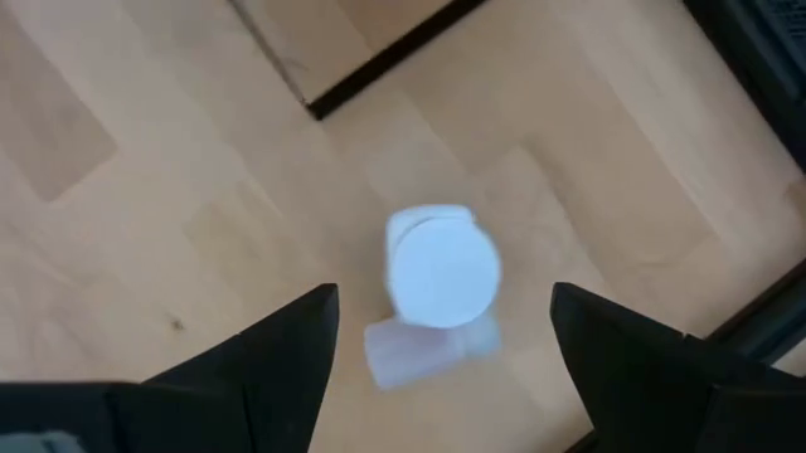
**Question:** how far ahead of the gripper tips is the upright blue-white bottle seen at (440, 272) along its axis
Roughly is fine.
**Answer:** roughly 3 cm

